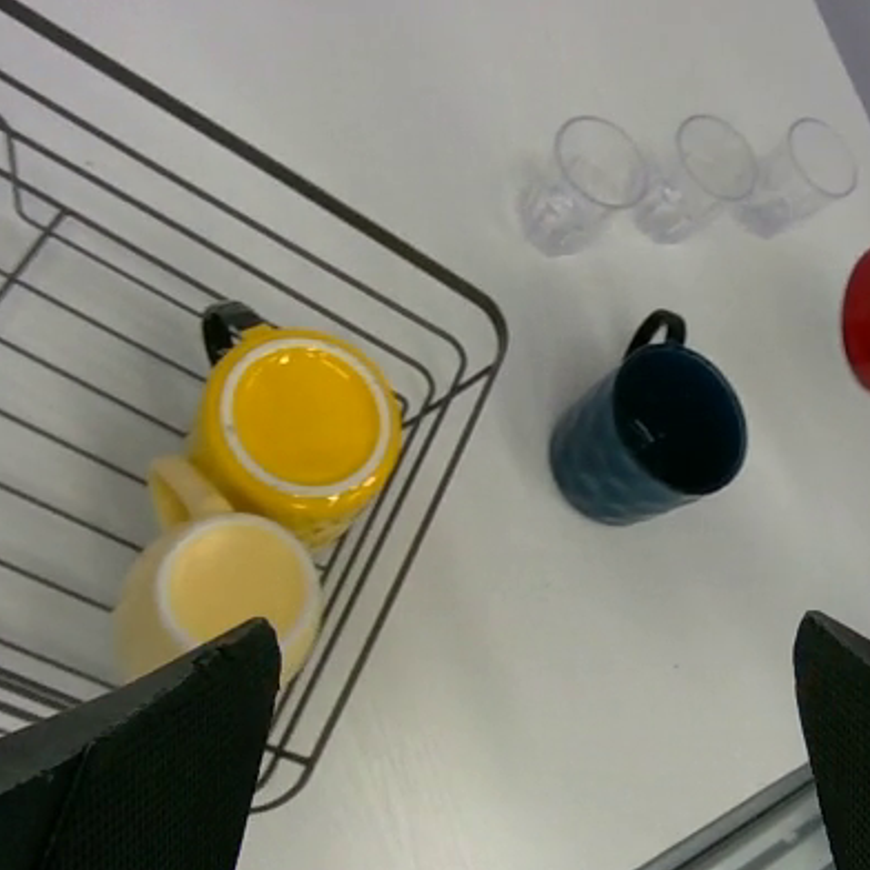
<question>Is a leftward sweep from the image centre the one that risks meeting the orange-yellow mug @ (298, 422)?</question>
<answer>Yes</answer>
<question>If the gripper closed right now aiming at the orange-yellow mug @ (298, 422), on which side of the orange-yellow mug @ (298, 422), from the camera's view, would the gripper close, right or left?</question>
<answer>Right</answer>
